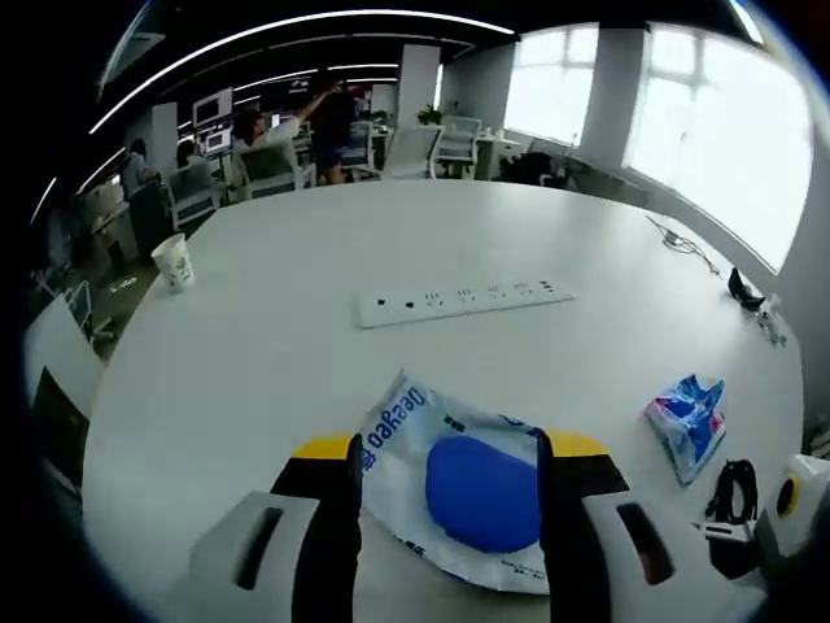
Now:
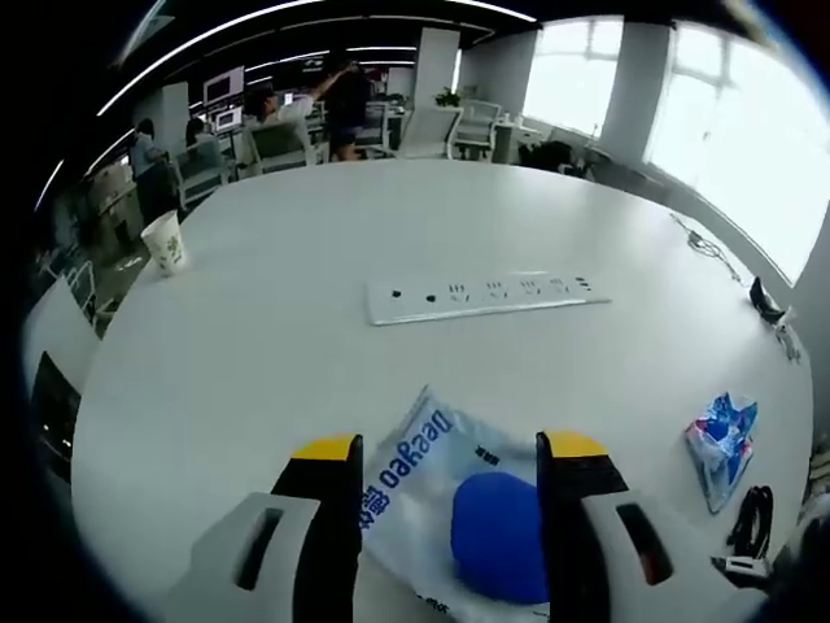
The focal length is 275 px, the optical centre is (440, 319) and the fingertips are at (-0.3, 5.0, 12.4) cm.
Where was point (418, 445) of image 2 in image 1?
[398, 413]
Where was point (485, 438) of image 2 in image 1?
[452, 409]
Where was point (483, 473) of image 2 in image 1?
[451, 437]
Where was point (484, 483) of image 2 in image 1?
[454, 447]
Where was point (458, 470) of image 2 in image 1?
[430, 436]
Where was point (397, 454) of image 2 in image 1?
[381, 420]
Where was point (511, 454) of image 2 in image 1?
[475, 423]
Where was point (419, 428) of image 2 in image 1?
[398, 400]
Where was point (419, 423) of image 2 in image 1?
[398, 397]
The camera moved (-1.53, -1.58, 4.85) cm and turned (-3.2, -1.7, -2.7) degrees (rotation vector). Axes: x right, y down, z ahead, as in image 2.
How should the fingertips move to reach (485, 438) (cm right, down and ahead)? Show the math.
Match in image 1: (452, 409)
Lens distortion: too large to triangulate
Depth ≈ 16.2 cm
Right of the camera ≈ 2.9 cm
Down from the camera ≈ 7.6 cm
From the fingertips = (right, down, depth) - fingertips = (2.9, 7.6, 16.2) - (-0.3, 5.0, 12.4) = (3.2, 2.6, 3.8) cm
Between the fingers? no
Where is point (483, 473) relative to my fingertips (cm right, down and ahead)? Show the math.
Match in image 1: (451, 437)
Lens distortion: too large to triangulate
Depth ≈ 14.6 cm
Right of the camera ≈ 2.5 cm
Down from the camera ≈ 9.3 cm
From the fingertips = (right, down, depth) - fingertips = (2.5, 9.3, 14.6) - (-0.3, 5.0, 12.4) = (2.8, 4.3, 2.2) cm
Between the fingers? no
